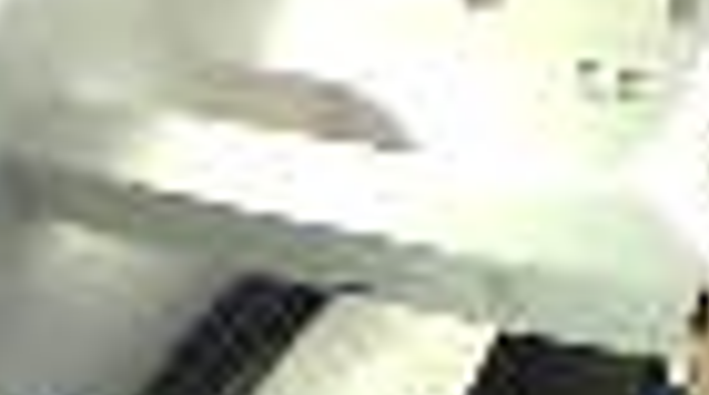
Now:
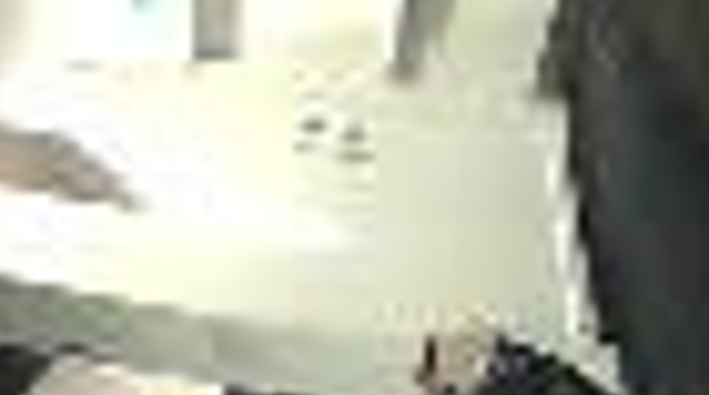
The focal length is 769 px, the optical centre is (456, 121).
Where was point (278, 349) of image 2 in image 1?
[549, 292]
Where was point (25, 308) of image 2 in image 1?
[307, 248]
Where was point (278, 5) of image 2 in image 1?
out of view
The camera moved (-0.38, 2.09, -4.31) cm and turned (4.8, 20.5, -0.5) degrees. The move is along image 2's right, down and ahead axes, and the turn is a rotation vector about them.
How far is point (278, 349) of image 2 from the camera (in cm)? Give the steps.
Same point in image 1: (549, 292)
Lens distortion: too large to triangulate
Depth ≈ 272.5 cm
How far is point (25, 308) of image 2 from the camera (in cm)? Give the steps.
Same point in image 1: (307, 248)
Lens distortion: too large to triangulate
Depth ≈ 269.3 cm
